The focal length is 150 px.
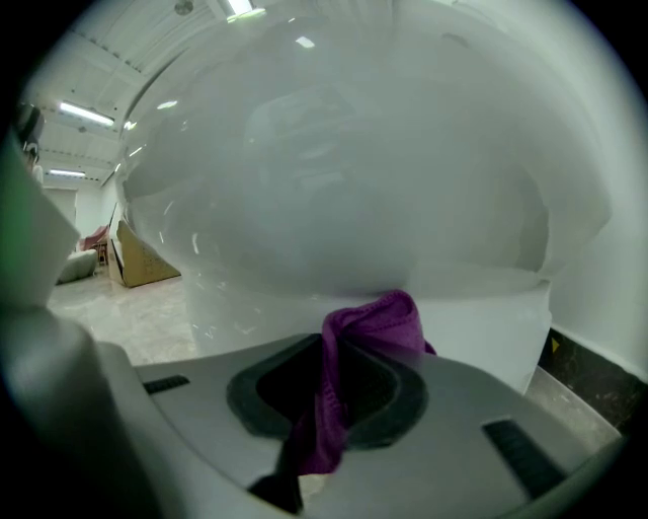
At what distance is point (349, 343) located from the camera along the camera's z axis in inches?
3.55

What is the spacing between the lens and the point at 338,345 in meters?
0.10

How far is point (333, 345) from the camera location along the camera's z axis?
9.5 centimetres
